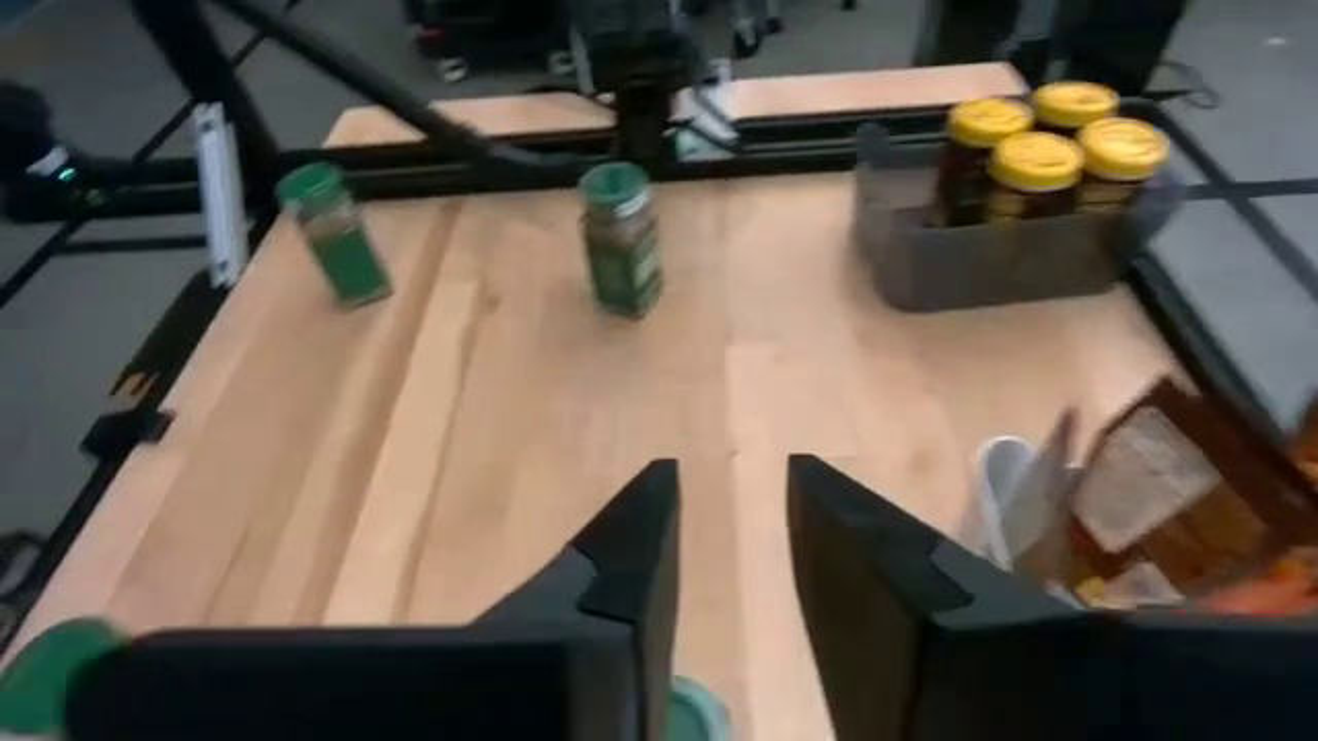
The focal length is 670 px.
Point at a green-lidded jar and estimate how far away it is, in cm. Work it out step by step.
Position in the image: (620, 233)
Edge pixels: (609, 163), (633, 317)
Apparent size = sqrt((633 - 609)**2 + (317 - 163)**2) = 156 px
Real size ~ 11.4 cm
Depth = focal length * real size / apparent size = 670 * 11.4 / 156 = 49.0 cm
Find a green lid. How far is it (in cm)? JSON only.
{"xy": [75, 641], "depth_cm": 26.6}
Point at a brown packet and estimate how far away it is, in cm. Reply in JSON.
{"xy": [1191, 523], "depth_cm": 28.0}
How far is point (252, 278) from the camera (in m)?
0.581
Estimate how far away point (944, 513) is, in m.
0.388
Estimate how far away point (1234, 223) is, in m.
1.807
